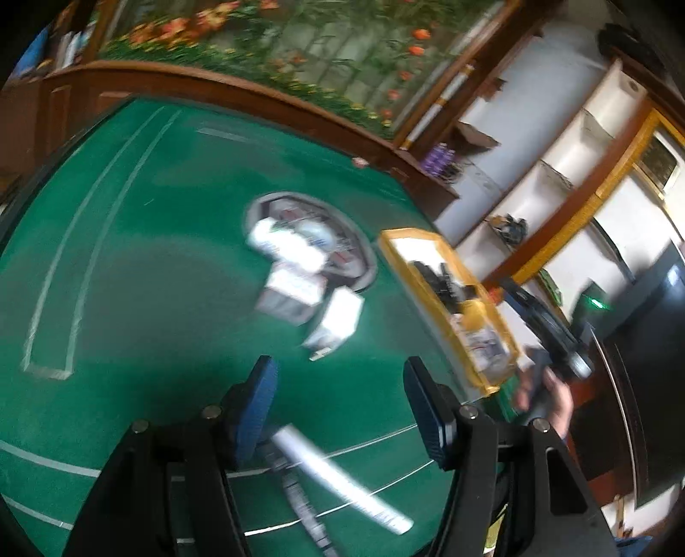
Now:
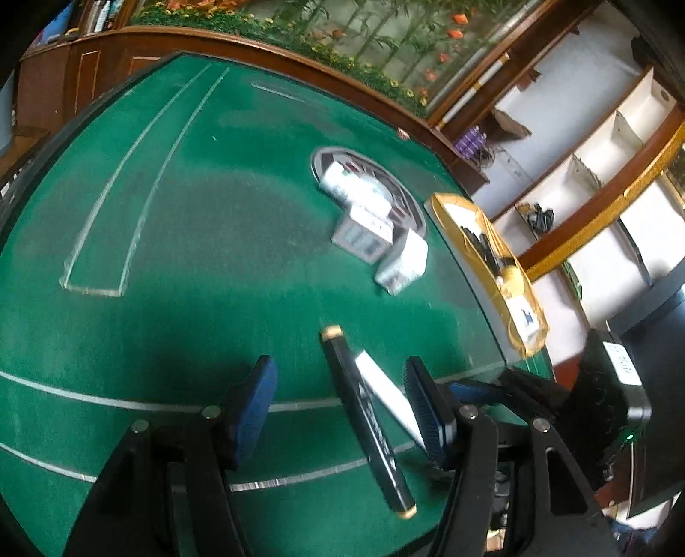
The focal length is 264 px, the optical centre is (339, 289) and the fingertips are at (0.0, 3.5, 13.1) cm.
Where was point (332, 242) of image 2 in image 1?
[257, 309]
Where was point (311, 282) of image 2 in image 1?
[234, 355]
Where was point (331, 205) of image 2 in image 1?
[261, 264]
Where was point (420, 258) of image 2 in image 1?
[349, 318]
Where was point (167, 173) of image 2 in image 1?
[103, 249]
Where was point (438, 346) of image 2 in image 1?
[378, 403]
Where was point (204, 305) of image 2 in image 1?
[136, 383]
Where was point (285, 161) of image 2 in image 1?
[219, 218]
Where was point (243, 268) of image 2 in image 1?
[169, 345]
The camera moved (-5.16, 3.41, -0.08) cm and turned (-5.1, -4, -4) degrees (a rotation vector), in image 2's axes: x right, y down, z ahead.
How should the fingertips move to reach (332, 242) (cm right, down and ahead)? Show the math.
Same point in image 1: (257, 309)
Lens distortion: small
With the camera's turn undone = (257, 309) rotated by (5.1, 4, 4) degrees = (277, 280)
Disparity in x = 277 - 332 = -55 px
Pixels from centre = 277 - 339 = -62 px
Depth = (focal length · move right - pixels from centre · move ahead) / disparity = (264 · (-5.16) - (-62) · (-0.08)) / (-55) = (-1362.24 - 4.96) / (-55) = -1367.2 / (-55) = 24.9 cm
Right of the camera = (x - centre x) · depth / focal length = (332 - 339) · 24.9 / 264 = -0.7 cm
Down from the camera = (y - centre y) · depth / focal length = (242 - 289) · 24.9 / 264 = -4.4 cm
From the fingertips = (right, down, depth) - fingertips = (-0.7, -4.4, 24.9) - (0.0, 3.5, 13.1) = (-0.7, -7.9, 11.8) cm
Between the fingers? no
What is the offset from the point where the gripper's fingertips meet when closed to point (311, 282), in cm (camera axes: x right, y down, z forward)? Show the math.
Same point in image 1: (234, 355)
Lens distortion: too large to triangulate
Estimated depth ≈ 20.7 cm
Right of the camera = (x - centre x) · depth / focal length = (311 - 339) · 20.7 / 264 = -2.2 cm
Down from the camera = (y - centre y) · depth / focal length = (282 - 289) · 20.7 / 264 = -0.5 cm
From the fingertips = (right, down, depth) - fingertips = (-2.2, -0.5, 20.7) - (0.0, 3.5, 13.1) = (-2.2, -4.0, 7.6) cm
Between the fingers? no
